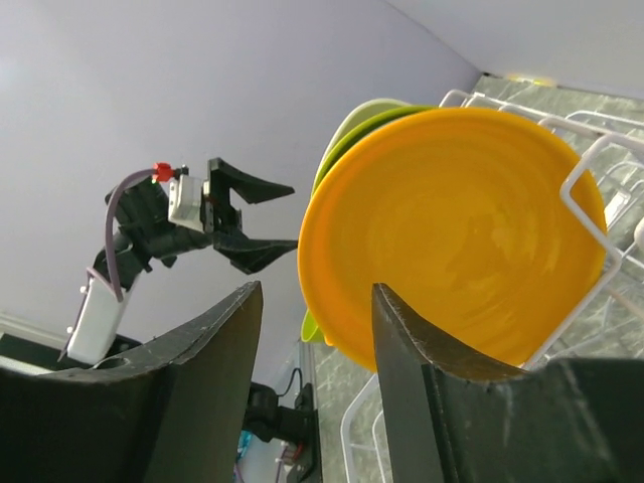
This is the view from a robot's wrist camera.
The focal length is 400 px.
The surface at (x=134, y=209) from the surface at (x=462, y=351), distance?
51.9 cm
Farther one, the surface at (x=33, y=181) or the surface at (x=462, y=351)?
the surface at (x=33, y=181)
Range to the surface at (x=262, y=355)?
109.4 cm
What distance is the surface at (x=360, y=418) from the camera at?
64.3 cm
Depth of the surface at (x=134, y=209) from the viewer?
51.3 cm
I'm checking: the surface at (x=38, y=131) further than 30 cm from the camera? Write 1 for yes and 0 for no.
1
